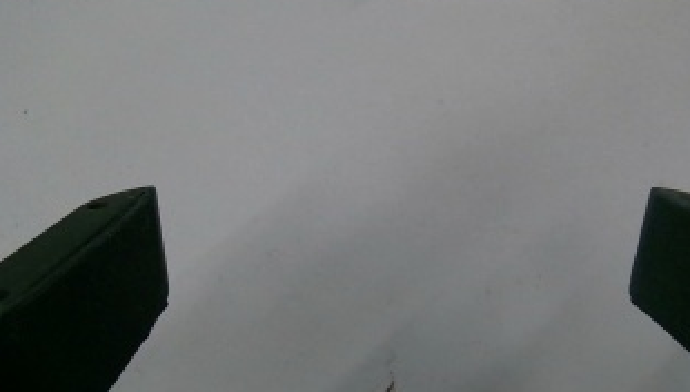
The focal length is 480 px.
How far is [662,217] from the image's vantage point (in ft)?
0.271

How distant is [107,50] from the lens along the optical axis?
0.721 ft

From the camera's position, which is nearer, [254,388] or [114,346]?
[114,346]

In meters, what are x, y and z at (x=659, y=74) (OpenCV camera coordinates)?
(0.108, -0.042, 0.161)

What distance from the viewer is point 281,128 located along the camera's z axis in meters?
0.181

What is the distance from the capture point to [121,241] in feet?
0.256

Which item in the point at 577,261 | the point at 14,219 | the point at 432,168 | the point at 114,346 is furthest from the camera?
the point at 14,219

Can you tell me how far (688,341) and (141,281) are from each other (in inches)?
3.71

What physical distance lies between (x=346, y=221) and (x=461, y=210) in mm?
37

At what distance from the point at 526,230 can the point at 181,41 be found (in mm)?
164

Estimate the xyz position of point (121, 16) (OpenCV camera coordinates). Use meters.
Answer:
(-0.104, -0.084, 0.229)

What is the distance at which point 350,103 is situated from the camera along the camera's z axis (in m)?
0.180

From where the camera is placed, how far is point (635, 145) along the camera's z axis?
15.1 cm

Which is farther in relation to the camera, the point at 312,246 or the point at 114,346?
the point at 312,246

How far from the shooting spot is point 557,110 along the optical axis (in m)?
0.163

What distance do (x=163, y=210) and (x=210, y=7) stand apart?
0.102 meters

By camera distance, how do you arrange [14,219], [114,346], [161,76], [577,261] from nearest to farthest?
[114,346] < [577,261] < [14,219] < [161,76]

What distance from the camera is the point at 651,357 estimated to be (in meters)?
0.123

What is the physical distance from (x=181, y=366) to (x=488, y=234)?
3.98 inches

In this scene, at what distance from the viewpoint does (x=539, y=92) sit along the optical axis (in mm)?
167

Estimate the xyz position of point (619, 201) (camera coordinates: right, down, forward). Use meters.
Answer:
(0.084, 0.002, 0.144)

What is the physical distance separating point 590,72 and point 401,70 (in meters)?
0.067

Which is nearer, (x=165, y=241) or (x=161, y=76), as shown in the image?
(x=165, y=241)
